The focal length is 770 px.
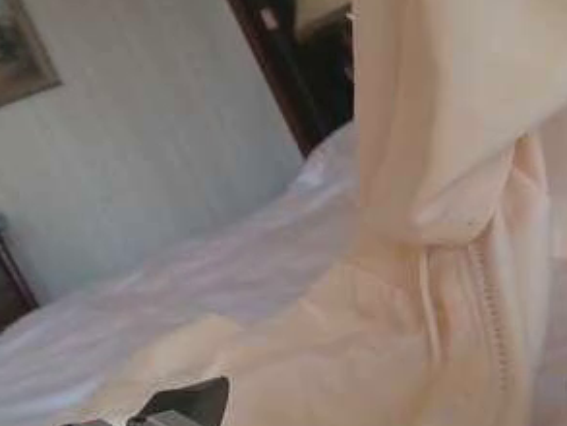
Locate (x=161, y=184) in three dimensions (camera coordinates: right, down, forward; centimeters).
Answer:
(-58.6, -13.7, 381.4)

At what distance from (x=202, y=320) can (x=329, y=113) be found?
3638 millimetres

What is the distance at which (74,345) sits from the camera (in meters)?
0.93

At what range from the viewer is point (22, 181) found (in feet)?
11.70

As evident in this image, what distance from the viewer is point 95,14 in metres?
3.79

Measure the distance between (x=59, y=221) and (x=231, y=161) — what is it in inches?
35.23

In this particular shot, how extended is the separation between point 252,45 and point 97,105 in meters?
0.86

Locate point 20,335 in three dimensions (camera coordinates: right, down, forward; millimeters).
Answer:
(-451, 213, 1368)

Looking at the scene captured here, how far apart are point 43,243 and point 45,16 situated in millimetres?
1060

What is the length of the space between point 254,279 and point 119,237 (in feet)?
9.82

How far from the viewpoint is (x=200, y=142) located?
3921 mm

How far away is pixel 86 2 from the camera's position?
376.9 cm

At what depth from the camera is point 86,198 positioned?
3670 mm

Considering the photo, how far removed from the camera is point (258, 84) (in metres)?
4.09

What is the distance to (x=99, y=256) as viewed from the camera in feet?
12.01

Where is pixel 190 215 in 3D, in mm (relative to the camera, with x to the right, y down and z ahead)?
(-451, 14, 3852)

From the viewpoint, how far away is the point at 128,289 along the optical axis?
1271 mm
